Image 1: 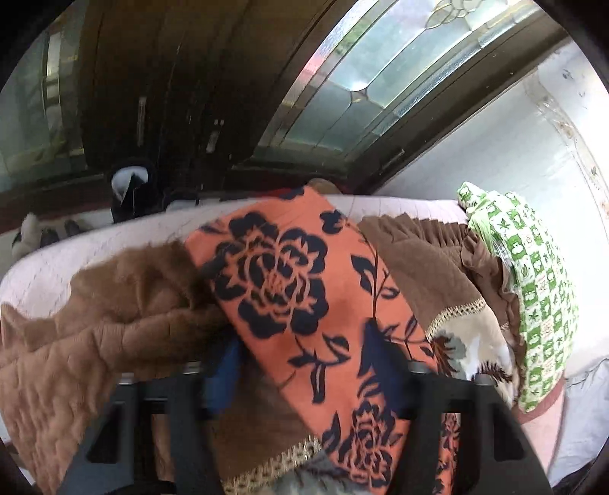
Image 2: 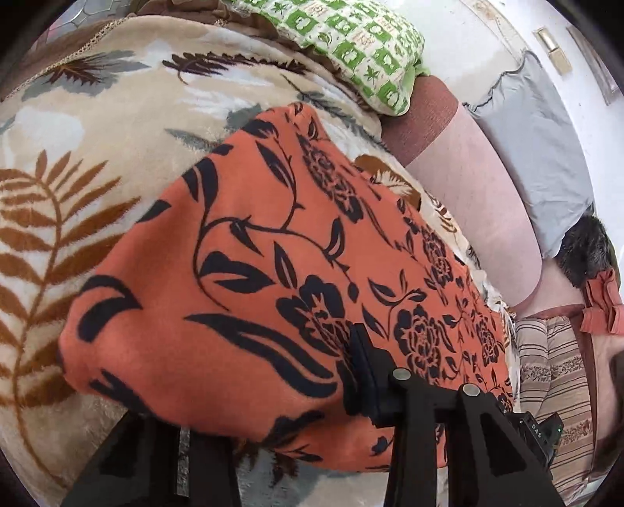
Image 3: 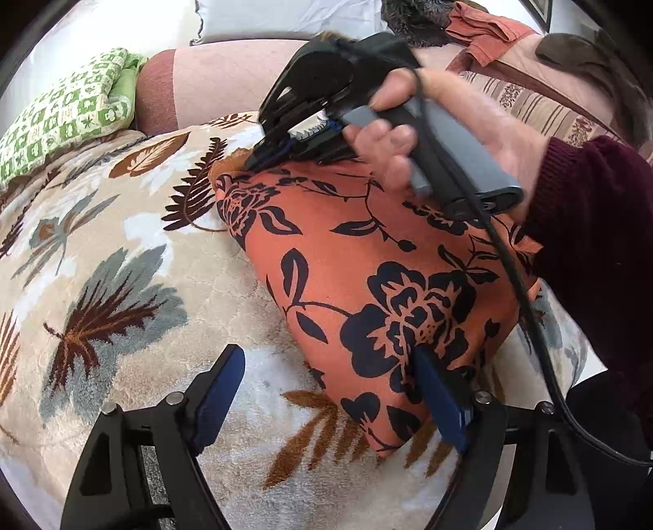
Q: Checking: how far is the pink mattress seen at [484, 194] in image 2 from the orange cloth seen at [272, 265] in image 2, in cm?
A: 53.4 cm
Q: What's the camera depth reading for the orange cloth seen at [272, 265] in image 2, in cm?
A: 10.3 cm
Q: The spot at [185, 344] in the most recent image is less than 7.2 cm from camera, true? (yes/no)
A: no
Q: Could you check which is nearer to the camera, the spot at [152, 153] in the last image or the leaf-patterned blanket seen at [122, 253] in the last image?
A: the leaf-patterned blanket seen at [122, 253] in the last image
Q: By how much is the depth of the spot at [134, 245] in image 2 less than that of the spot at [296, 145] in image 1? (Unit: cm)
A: 49.2 cm
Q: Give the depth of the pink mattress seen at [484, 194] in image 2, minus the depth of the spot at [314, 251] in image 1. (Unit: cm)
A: 27.7 cm
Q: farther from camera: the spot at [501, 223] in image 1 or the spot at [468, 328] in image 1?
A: the spot at [501, 223] in image 1
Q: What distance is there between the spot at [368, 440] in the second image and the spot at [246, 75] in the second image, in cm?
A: 33.5 cm
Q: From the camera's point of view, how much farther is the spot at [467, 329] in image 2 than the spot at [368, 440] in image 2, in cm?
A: 15.6 cm
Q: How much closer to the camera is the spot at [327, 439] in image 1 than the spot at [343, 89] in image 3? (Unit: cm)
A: 3.7 cm
